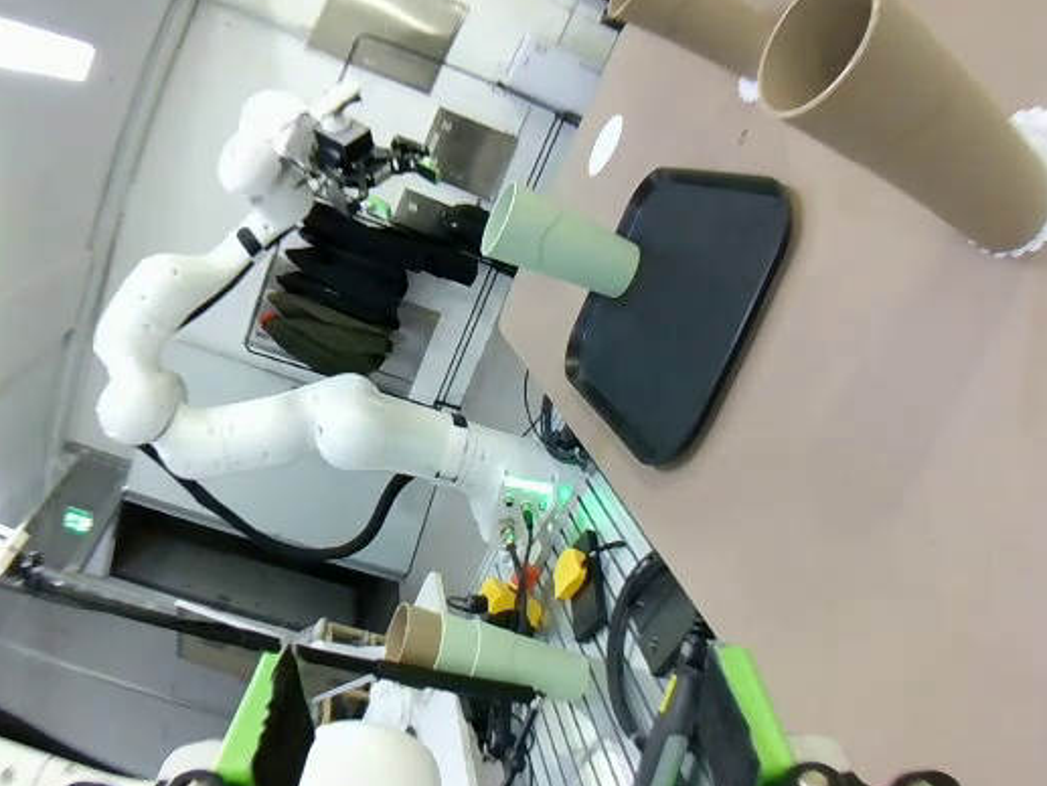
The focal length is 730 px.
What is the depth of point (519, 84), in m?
3.847
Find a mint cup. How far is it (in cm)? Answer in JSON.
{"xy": [543, 236], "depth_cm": 72.5}
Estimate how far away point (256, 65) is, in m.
3.788
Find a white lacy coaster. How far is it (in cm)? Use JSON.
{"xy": [1045, 128], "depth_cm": 29.4}
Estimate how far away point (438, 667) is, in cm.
81.5
